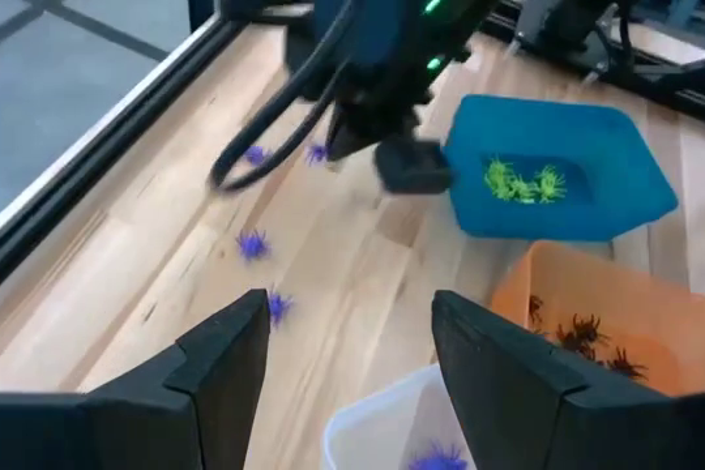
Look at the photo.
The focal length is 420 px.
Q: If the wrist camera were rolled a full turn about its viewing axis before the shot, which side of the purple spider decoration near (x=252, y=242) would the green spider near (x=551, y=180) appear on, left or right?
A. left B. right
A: B
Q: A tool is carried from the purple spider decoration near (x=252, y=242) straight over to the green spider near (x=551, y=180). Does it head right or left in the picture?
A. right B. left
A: A
